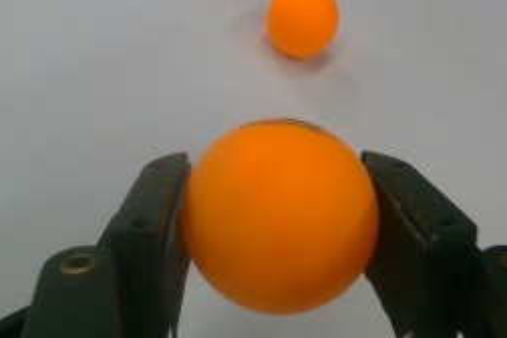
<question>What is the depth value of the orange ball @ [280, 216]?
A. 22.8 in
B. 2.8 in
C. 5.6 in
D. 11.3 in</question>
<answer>B</answer>
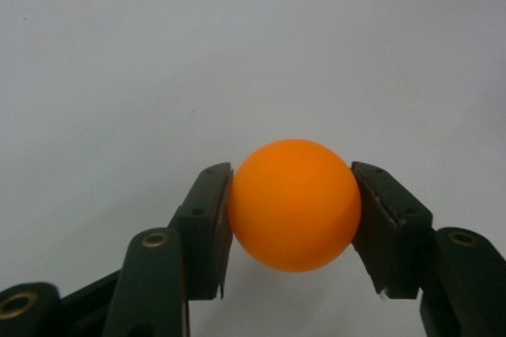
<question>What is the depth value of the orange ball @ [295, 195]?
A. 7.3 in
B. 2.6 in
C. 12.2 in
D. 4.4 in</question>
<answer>B</answer>
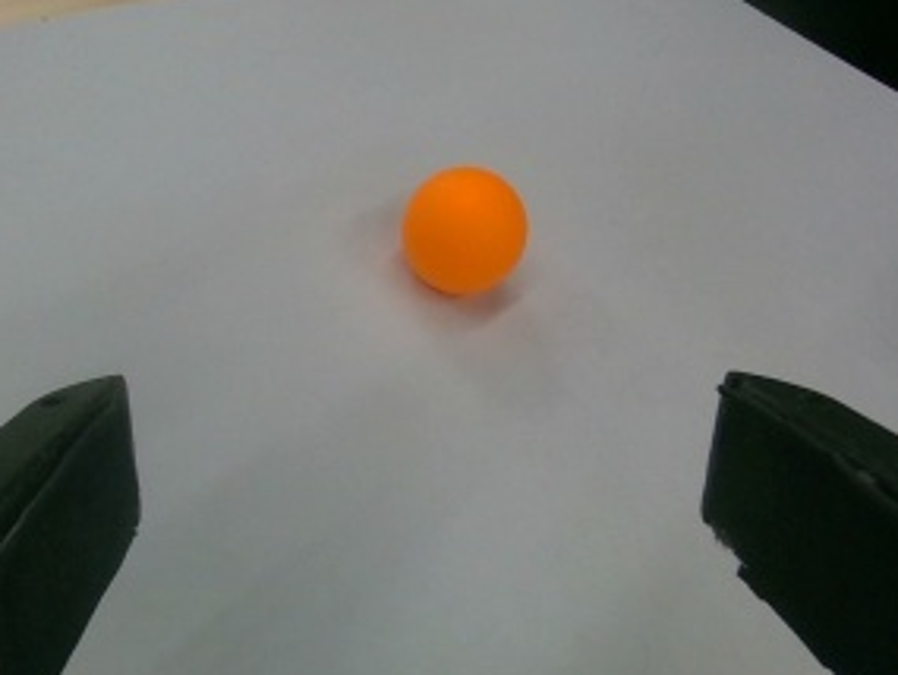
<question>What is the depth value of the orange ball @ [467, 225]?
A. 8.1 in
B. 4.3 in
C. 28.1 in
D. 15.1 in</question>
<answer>A</answer>
